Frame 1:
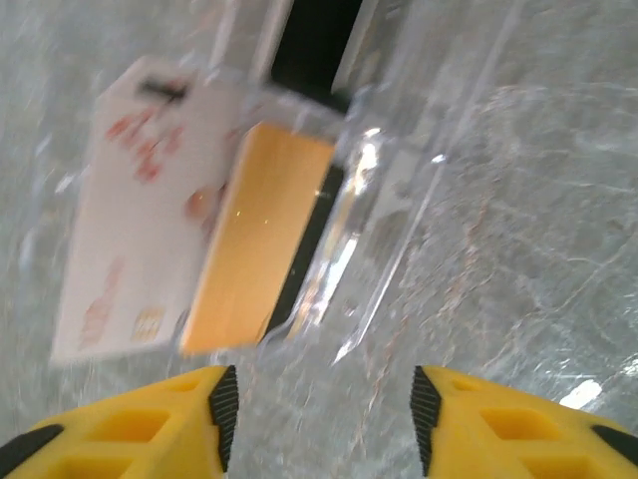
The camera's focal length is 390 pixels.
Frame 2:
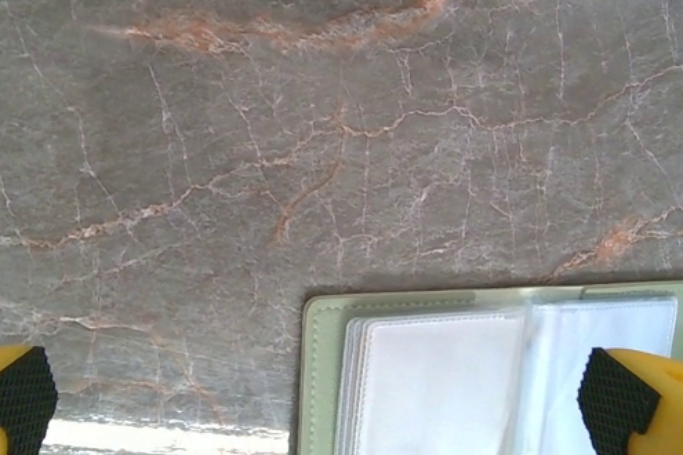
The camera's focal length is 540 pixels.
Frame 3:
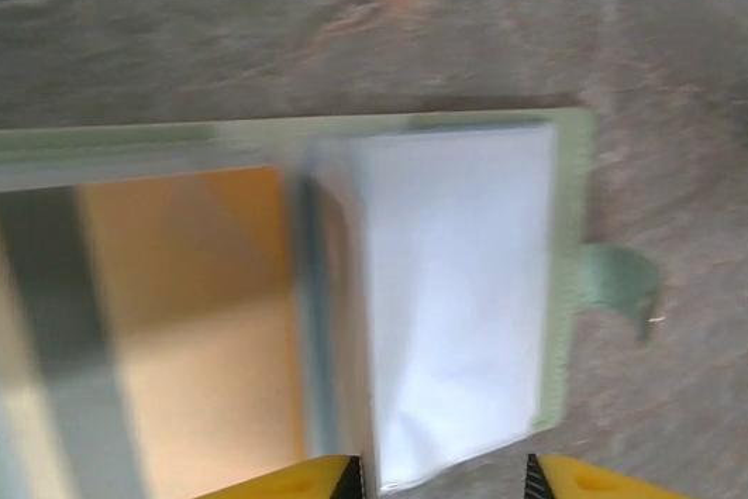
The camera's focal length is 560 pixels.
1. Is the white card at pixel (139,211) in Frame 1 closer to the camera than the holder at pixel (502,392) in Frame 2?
yes
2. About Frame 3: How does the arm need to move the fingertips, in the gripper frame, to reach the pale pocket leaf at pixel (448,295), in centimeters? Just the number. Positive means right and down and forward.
[+0.1, -0.4, +5.9]
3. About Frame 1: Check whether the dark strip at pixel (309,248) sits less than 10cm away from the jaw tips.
yes
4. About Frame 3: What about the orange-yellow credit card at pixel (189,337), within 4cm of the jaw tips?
no
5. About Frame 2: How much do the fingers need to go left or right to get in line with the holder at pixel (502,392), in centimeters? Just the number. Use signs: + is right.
+6.2
